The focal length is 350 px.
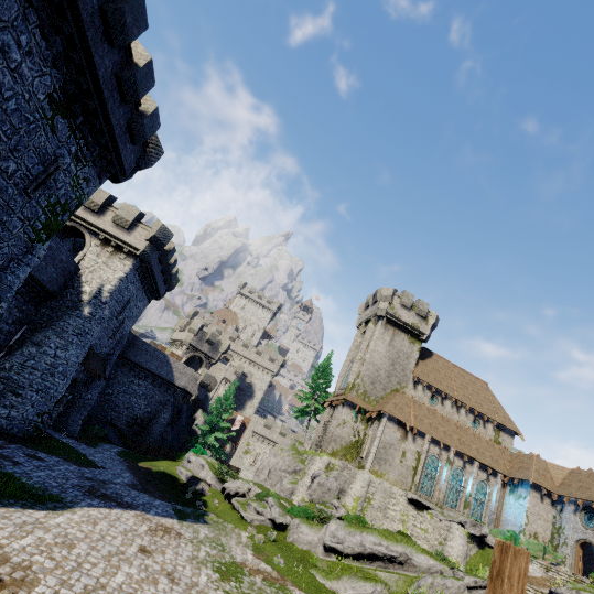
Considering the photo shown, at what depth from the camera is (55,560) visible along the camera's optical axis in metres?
9.77

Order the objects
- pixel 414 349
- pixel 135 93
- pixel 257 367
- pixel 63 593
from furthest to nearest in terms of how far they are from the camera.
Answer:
pixel 257 367, pixel 414 349, pixel 135 93, pixel 63 593

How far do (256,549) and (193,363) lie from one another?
3682 centimetres

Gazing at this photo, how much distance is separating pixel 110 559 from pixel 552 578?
31479mm

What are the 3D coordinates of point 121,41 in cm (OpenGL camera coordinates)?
(-640, 940, -1372)

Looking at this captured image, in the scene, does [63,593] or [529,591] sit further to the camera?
[529,591]

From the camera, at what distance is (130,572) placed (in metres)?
11.0

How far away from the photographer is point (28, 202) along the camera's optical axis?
1487cm

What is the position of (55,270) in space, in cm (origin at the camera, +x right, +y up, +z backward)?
(-1578, 166, -2422)

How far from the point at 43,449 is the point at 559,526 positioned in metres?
42.2

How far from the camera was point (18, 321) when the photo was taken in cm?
2348

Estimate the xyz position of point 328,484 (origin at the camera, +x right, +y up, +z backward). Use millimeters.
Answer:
(2951, -16732, -30699)

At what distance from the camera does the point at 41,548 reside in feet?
33.1

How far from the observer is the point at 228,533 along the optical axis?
67.8ft

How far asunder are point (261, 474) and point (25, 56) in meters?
38.9

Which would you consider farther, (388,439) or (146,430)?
(146,430)

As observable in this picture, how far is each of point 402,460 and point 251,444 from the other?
3426 cm

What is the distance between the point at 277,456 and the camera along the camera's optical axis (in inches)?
1607

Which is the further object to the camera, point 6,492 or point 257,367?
point 257,367

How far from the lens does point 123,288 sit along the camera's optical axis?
28611 mm

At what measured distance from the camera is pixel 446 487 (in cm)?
3296

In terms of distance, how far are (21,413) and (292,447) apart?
27.0 m

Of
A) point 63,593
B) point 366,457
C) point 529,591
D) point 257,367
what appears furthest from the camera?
point 257,367
